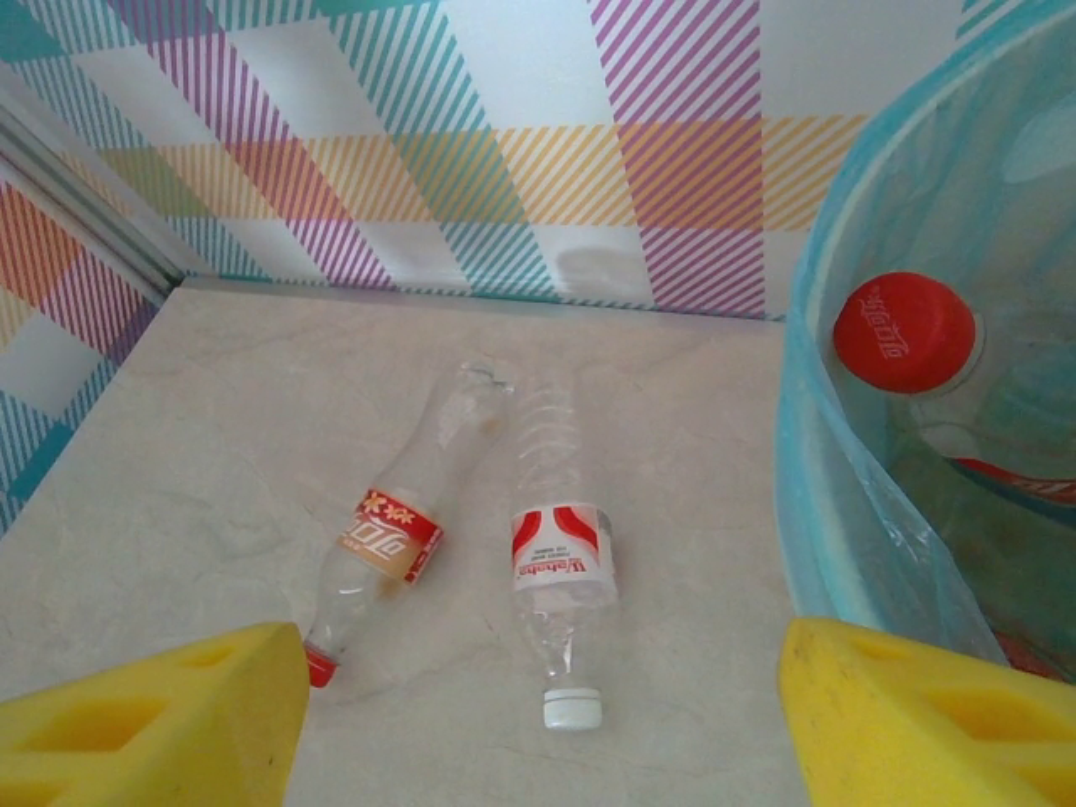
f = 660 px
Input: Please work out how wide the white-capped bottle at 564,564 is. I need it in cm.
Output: 5.7 cm, roughly.
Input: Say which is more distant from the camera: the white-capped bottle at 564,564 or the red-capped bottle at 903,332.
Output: I think the white-capped bottle.
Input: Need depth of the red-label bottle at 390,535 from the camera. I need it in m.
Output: It's about 0.433 m away.
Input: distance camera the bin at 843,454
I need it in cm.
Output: Its depth is about 12.4 cm.
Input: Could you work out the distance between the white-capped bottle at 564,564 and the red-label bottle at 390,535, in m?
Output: Straight line: 0.123 m.
